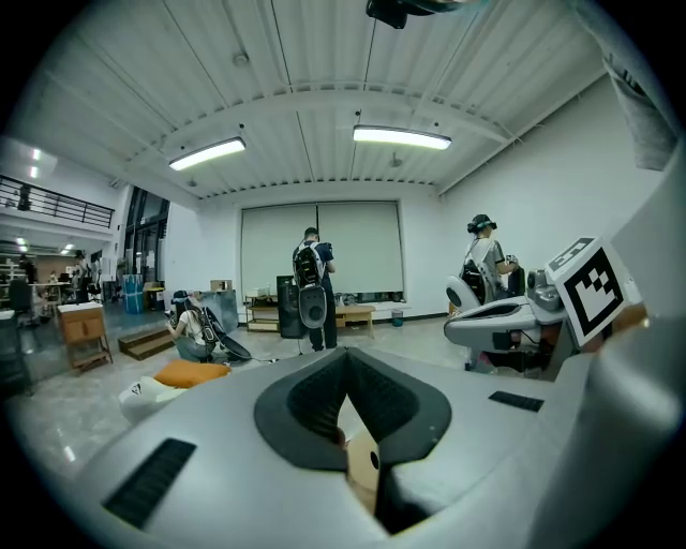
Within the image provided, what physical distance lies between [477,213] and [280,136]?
11.172ft

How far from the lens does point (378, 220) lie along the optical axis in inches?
131.62

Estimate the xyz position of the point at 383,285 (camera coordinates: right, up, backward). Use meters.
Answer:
(0.889, -0.333, -3.298)

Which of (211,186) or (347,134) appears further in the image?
(211,186)

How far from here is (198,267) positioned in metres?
3.00

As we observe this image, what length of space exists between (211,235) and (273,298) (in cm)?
205.5

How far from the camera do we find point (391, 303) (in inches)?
126.89

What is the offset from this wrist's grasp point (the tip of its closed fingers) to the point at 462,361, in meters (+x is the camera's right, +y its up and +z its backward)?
(1.375, -0.995, -1.313)

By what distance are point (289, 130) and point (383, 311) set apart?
3371mm

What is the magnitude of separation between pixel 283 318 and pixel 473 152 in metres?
4.17

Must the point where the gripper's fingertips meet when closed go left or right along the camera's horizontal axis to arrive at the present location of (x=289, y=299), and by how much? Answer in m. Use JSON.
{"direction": "left", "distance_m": 0.825}

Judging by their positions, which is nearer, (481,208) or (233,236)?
(481,208)

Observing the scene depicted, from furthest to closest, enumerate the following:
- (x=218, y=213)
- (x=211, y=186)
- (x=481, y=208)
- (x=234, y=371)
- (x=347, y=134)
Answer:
(x=218, y=213) > (x=211, y=186) > (x=481, y=208) > (x=347, y=134) > (x=234, y=371)

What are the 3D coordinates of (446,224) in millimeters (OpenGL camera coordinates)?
(2369, 1017, -3164)

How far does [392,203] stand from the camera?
132.27 inches

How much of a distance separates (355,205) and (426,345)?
2.96 m

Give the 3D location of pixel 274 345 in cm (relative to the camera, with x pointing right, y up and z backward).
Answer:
(-99.7, -115.3, -220.8)

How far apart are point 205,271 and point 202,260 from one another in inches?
11.40

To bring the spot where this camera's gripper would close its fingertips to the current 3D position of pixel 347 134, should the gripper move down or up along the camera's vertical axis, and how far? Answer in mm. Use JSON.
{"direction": "up", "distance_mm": 1902}

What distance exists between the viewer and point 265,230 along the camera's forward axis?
329.1cm

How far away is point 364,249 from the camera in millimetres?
3317

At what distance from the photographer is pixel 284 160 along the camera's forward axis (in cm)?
226.5

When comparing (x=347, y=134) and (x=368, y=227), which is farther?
(x=368, y=227)

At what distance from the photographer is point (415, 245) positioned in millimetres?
3163

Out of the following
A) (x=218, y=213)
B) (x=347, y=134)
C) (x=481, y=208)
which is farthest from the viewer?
(x=218, y=213)

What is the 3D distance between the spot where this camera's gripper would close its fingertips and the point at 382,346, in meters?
2.31

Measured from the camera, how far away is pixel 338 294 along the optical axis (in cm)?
313.8
